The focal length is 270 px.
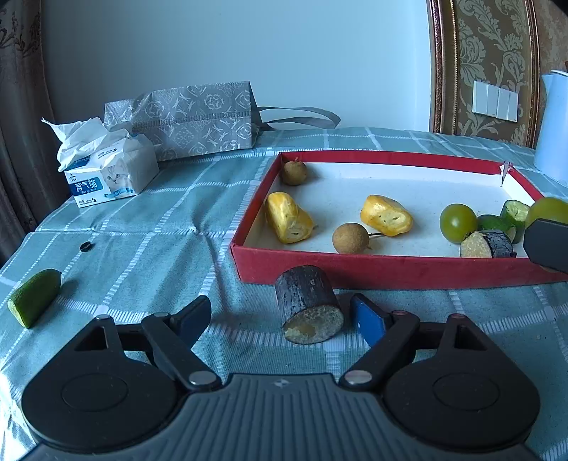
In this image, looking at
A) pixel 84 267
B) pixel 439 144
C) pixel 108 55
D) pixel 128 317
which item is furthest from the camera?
pixel 108 55

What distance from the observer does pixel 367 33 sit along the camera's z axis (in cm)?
50.5

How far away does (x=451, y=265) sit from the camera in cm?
14.1

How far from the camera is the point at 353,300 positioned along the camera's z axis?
0.139 m

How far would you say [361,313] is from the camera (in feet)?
0.409

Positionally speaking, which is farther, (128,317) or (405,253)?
(405,253)

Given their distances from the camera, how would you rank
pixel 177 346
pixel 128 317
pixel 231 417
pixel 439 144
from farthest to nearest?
pixel 439 144, pixel 128 317, pixel 177 346, pixel 231 417

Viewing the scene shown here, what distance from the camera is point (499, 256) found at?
5.44 inches

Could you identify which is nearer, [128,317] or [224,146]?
[128,317]

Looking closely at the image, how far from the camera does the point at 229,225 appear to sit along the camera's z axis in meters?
0.252

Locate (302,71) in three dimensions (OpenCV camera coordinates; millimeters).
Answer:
(55, -428, 591)

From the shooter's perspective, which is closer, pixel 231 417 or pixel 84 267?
pixel 231 417

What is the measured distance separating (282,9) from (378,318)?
0.728 meters

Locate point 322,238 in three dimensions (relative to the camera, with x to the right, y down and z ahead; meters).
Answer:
(0.034, 0.002, 0.218)

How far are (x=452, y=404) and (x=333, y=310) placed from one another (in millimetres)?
88

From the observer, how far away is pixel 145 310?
16.8 cm

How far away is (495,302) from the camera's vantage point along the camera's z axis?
0.141 m

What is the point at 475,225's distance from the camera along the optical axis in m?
0.175

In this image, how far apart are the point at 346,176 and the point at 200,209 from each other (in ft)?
0.572

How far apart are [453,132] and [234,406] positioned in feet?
2.425

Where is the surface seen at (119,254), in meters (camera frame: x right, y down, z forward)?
(-0.162, 0.018, 0.231)

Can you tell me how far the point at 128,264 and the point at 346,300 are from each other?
0.192 metres

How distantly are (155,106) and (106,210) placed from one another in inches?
8.10
